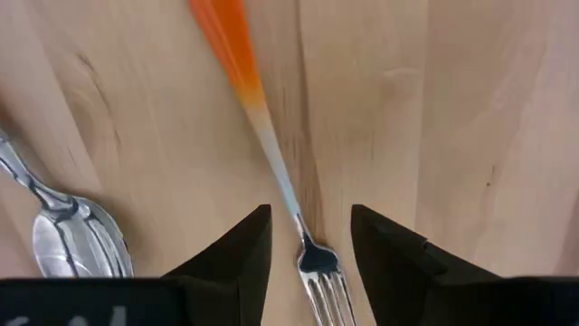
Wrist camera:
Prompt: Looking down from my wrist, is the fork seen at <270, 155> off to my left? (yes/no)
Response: yes

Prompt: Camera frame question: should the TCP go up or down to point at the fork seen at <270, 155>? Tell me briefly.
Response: Up, in its own frame.

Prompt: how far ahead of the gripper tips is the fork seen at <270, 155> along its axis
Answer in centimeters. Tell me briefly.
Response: 1.5 cm ahead.

